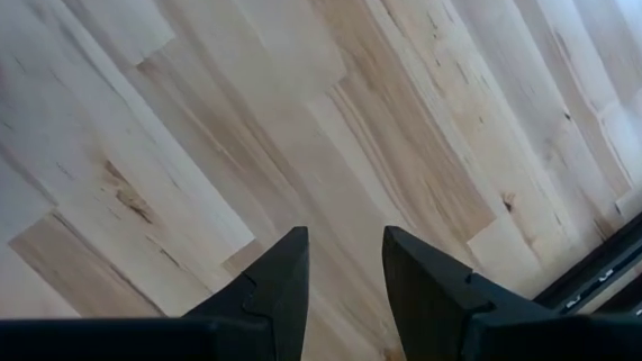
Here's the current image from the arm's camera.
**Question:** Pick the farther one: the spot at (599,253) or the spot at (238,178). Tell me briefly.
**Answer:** Probably the spot at (599,253).

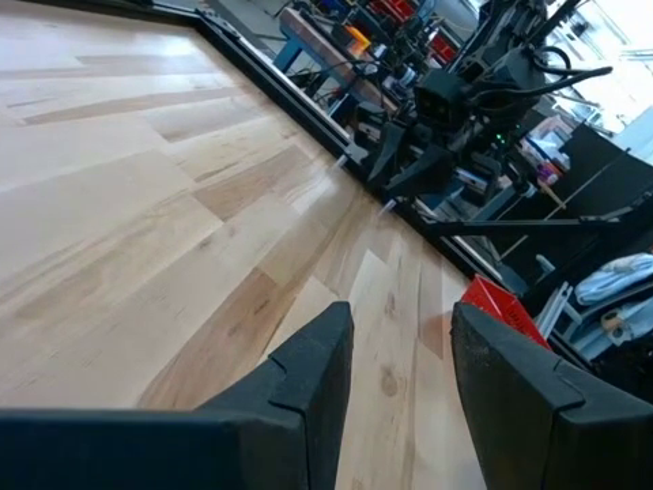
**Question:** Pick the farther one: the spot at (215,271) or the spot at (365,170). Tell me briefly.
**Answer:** Probably the spot at (365,170).

